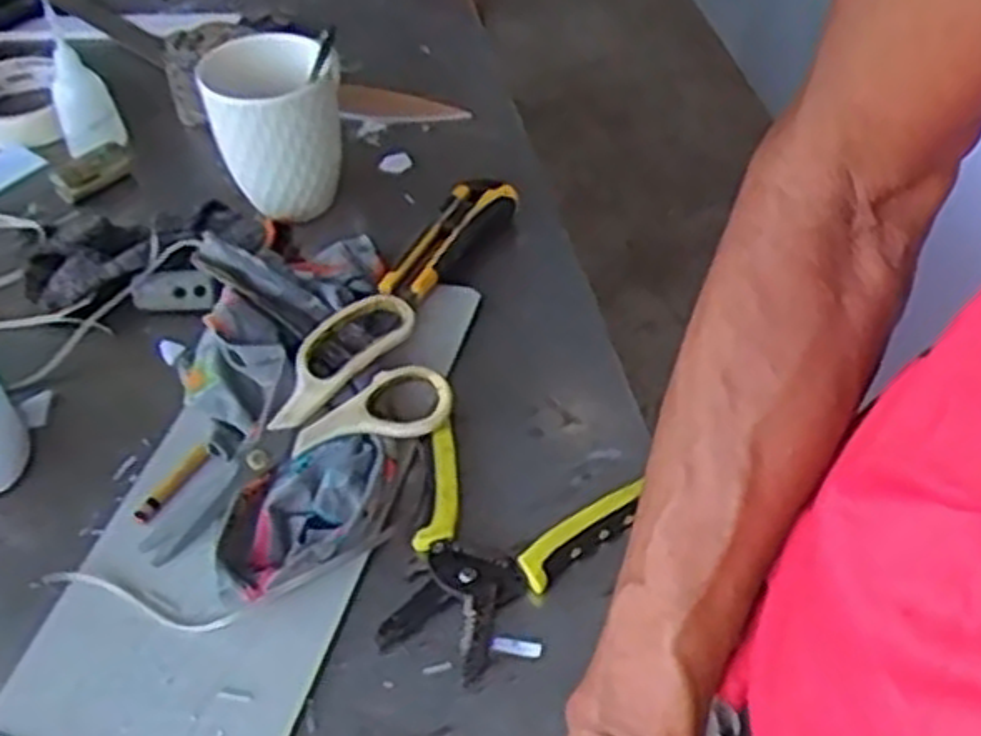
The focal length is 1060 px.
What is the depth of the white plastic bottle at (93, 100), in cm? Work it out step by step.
Opposite edges: (61, 38), (100, 150)
Real size across the line of sight ≈ 8.5 cm
Size in the image = √((100 - 61)² + (150 - 38)²) = 119 px
Distance from the camera = focal length · real size / size in the image = 1060 · 8.5 / 119 = 75.7 cm
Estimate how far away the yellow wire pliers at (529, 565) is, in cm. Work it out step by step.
Opposite edges: (450, 423), (385, 650)
Real size across the line of sight ≈ 12.0 cm
Size in the image = √((450 - 385)² + (650 - 423)²) = 236 px
Distance from the camera = focal length · real size / size in the image = 1060 · 12.0 / 236 = 53.9 cm
